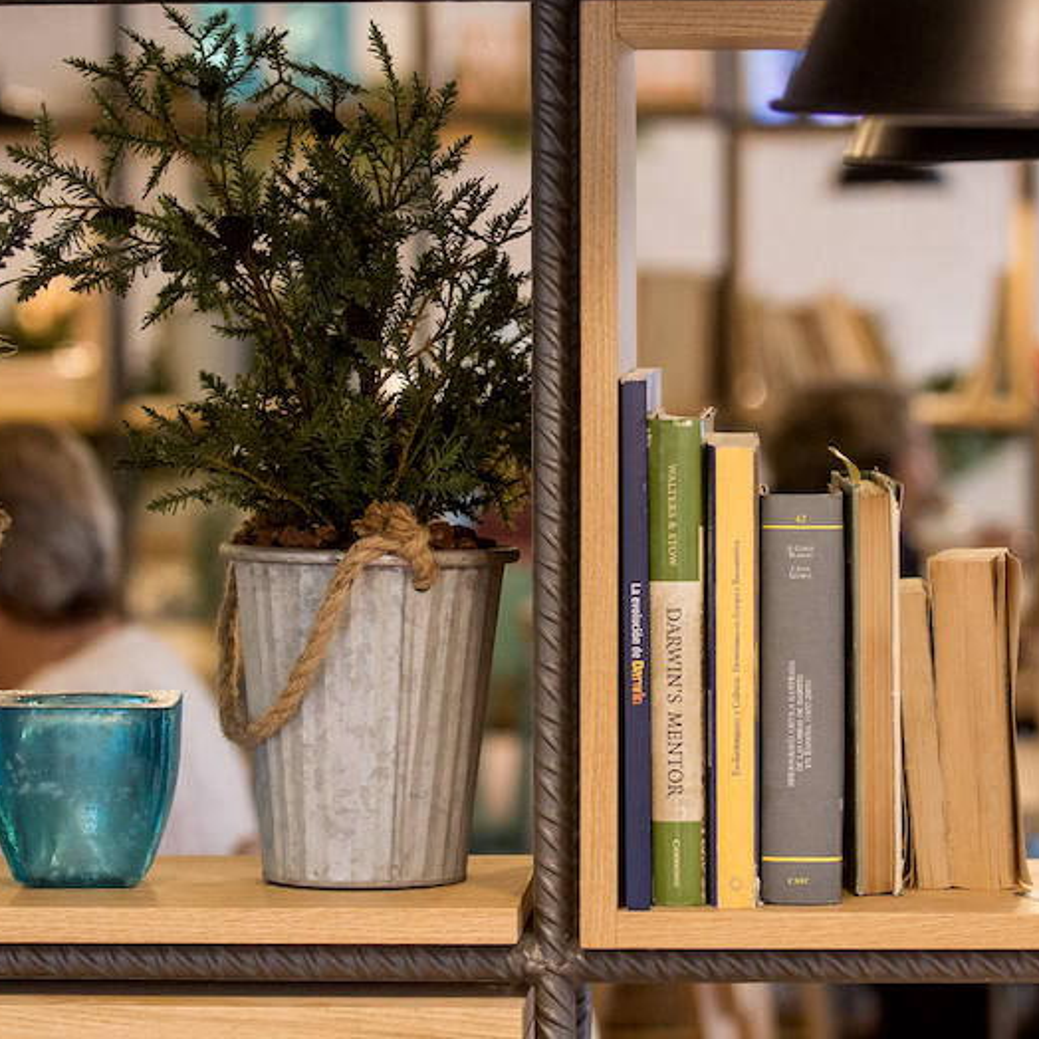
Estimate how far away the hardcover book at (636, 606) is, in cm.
257.1
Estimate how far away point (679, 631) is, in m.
2.573
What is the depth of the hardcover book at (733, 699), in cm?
257.1
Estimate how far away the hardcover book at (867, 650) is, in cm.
259.3
